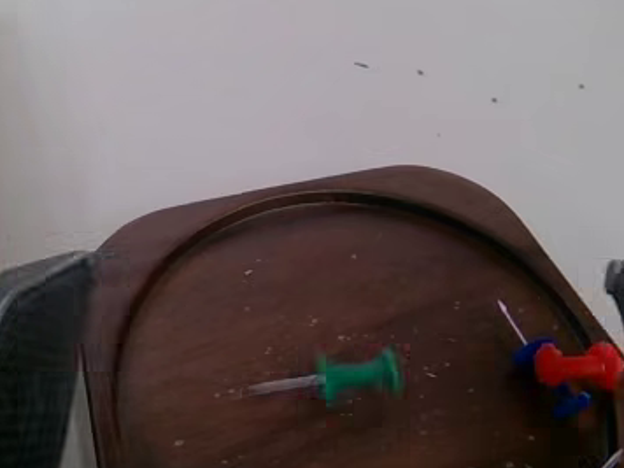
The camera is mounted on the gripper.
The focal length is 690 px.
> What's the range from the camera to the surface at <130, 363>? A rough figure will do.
Roughly 5 inches
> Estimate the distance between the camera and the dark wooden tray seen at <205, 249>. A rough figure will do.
Roughly 6 inches
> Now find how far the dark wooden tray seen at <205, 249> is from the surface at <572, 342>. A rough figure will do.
Roughly 3 inches
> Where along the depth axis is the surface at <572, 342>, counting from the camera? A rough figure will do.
Roughly 6 inches
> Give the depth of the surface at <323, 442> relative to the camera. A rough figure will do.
Roughly 5 inches
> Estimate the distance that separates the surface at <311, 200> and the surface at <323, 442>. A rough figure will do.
Roughly 2 inches
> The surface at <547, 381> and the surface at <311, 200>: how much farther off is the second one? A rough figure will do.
Roughly 1 inch
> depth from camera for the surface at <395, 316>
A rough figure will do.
Roughly 6 inches
